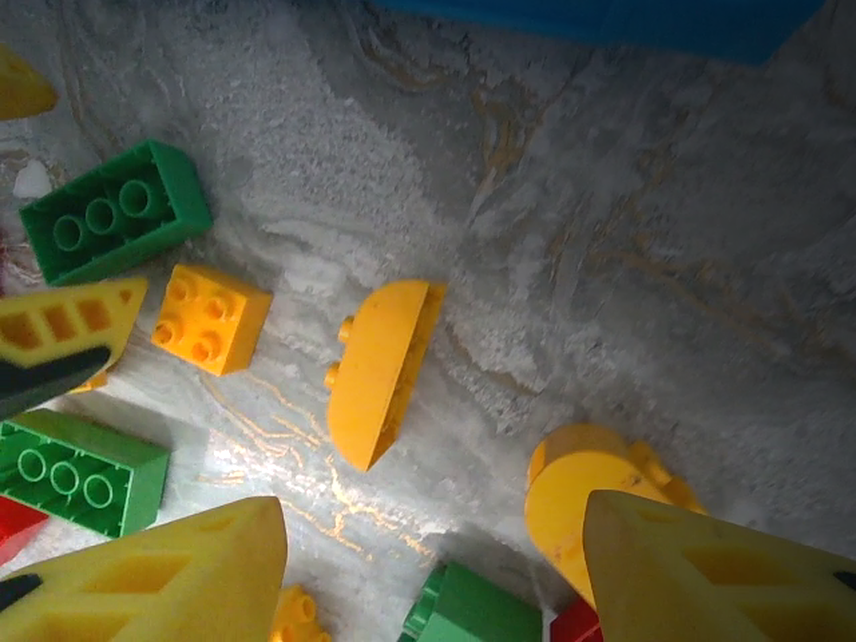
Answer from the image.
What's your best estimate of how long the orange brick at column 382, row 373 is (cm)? around 6.0 centimetres
